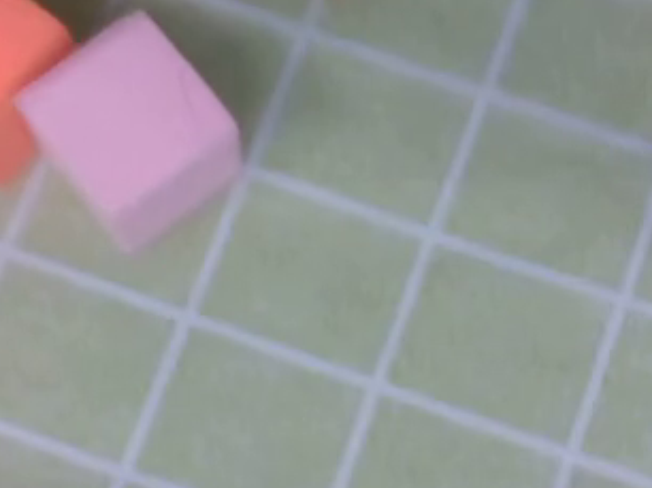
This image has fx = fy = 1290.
Query: I want to know how far pixel (x=99, y=258) is from the camera.
Result: Looks like 0.317 m.
Query: Between pixel (x=24, y=290) and pixel (x=109, y=435), how far is it?
Result: Just about 0.042 m.
Query: please estimate depth for pixel (x=559, y=239)
Result: Somewhere near 0.322 m.
Query: the depth at pixel (x=109, y=435)?
Result: Somewhere near 0.306 m.
Query: What's the camera's distance to pixel (x=92, y=465)?
Result: 0.304 m or so.
Query: I need the actual distance from pixel (x=565, y=116) to pixel (x=263, y=122), not the on-screen one.
Result: approx 0.077 m
Query: Estimate how far from the lens pixel (x=24, y=290) is.
Result: I'd estimate 0.315 m.
Query: What's the range from the camera to pixel (x=263, y=122)?
Result: About 0.329 m.
